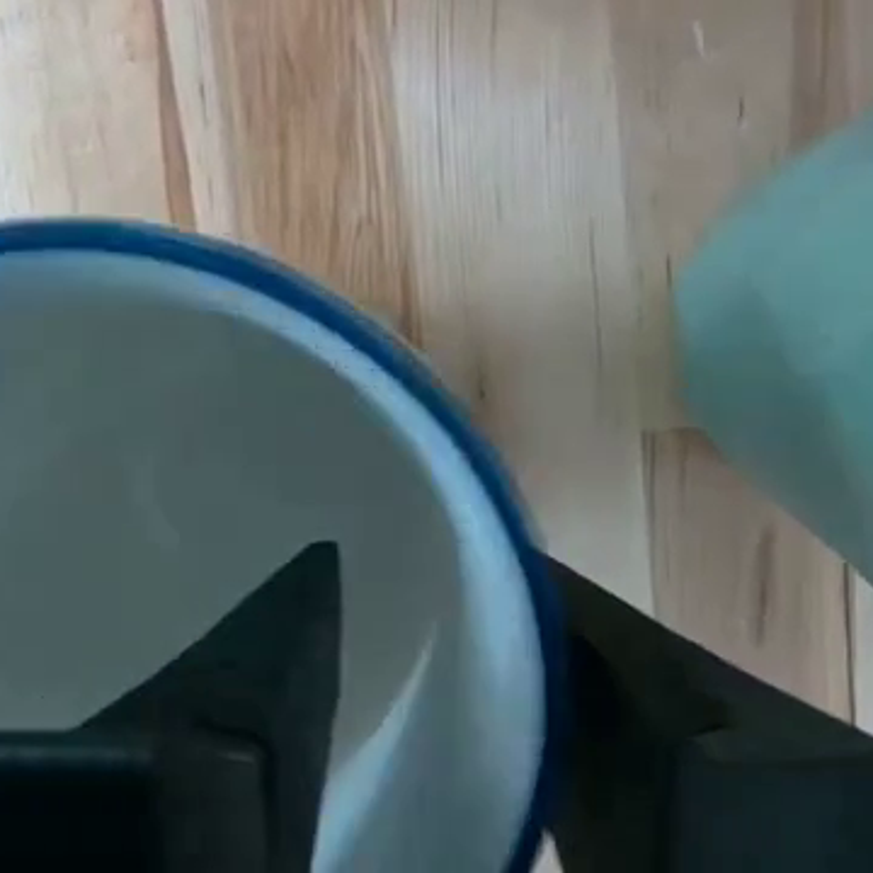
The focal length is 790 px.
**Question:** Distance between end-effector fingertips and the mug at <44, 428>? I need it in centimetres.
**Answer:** Roughly 7.0 cm.

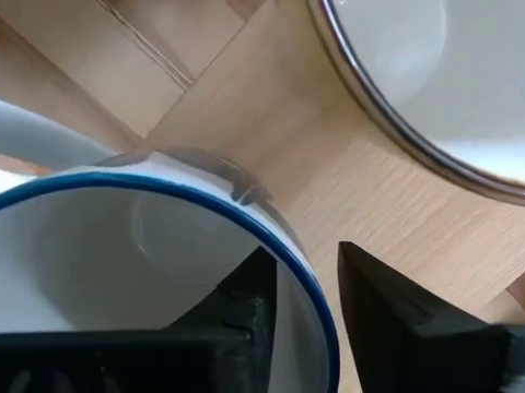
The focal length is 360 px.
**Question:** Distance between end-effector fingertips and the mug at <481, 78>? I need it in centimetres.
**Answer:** Roughly 13.0 cm.

